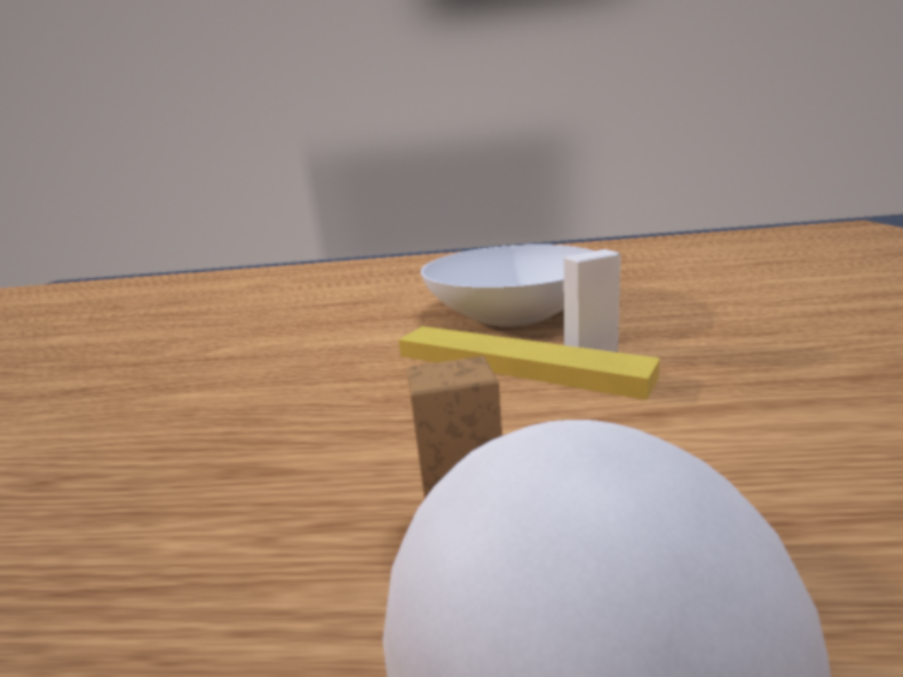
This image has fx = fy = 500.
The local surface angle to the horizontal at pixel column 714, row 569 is 37 deg.
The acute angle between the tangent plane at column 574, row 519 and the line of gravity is 67 deg.
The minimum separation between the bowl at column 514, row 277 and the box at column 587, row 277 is 1 inch.
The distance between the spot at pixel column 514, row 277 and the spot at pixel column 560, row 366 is 7 inches.
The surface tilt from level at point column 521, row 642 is 50 deg.
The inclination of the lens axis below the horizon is 21 deg.
